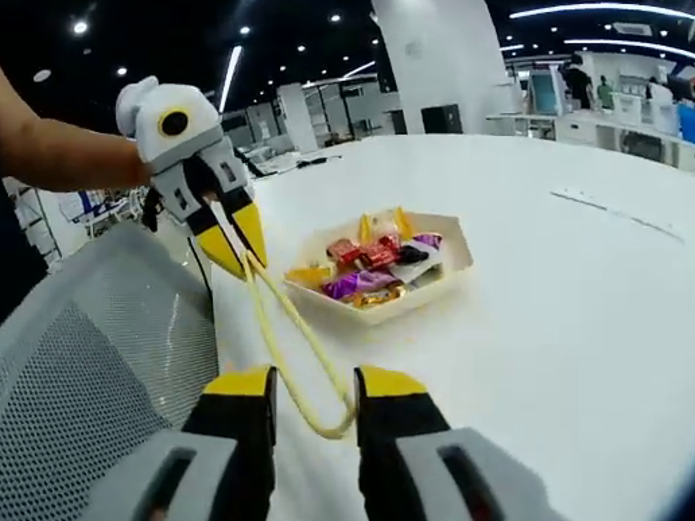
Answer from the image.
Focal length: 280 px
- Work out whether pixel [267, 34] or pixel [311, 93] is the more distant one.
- Pixel [311, 93].
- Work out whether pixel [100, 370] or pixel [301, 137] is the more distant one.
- Pixel [301, 137].
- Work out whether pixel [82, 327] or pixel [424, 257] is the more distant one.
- Pixel [424, 257].
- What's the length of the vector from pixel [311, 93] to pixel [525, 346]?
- 6068 millimetres.
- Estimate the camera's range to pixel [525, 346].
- 186 millimetres.
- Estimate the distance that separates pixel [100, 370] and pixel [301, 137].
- 5870 millimetres.
